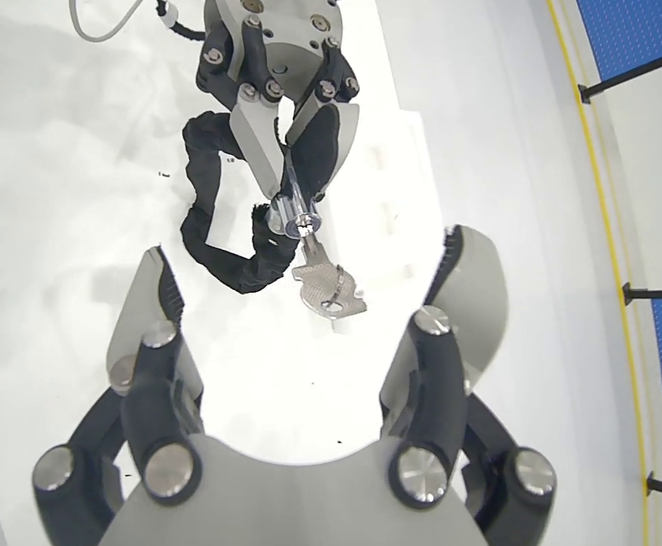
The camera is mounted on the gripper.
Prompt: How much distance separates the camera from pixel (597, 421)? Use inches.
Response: Approximately 85.1in.

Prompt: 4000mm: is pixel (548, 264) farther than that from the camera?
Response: No.

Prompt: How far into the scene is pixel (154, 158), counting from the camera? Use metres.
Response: 0.349m from the camera.

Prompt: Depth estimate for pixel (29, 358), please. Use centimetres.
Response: It's 29.3cm away.

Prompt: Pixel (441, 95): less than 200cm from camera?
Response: Yes.

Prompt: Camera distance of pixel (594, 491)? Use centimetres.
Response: The depth is 212.1cm.

